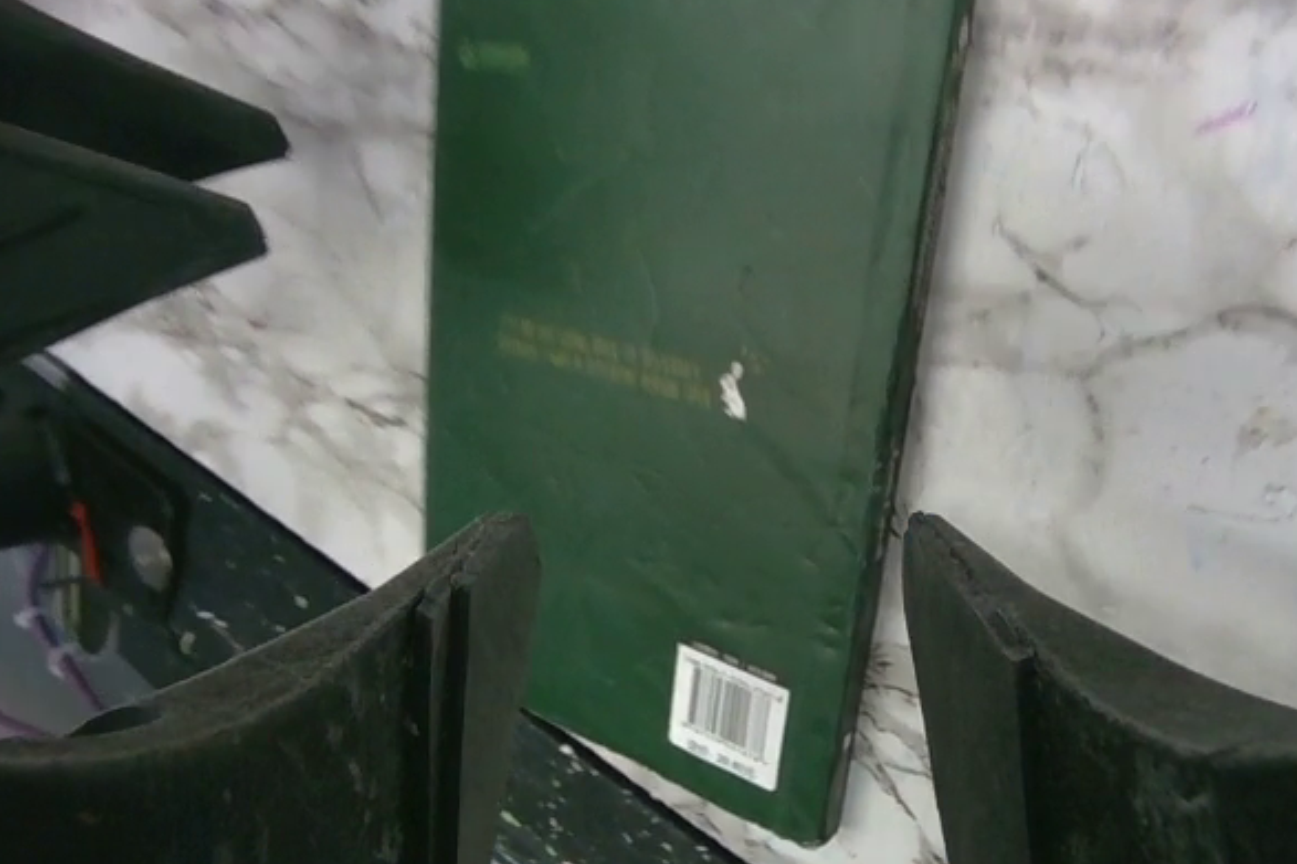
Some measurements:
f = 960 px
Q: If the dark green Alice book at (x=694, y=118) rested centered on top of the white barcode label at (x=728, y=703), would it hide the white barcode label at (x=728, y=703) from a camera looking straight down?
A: yes
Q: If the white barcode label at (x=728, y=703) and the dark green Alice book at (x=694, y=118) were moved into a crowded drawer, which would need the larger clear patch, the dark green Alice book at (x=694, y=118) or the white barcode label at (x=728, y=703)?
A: the dark green Alice book
